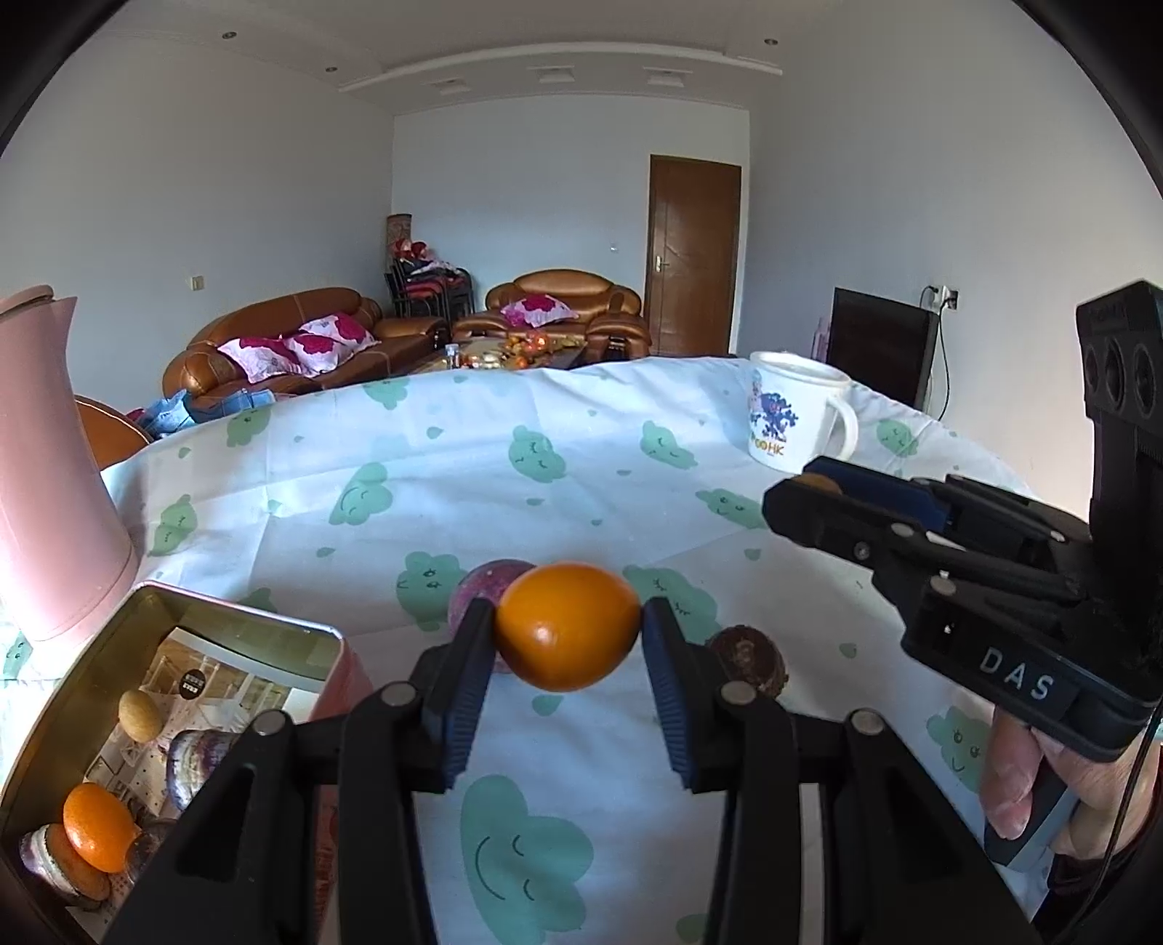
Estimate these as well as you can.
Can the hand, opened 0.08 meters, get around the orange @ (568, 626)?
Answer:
Yep.
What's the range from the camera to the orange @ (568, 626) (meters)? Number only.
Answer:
0.104
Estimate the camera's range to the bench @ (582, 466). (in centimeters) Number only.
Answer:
37.4
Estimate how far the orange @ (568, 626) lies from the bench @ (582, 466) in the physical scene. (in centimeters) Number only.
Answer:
27.6
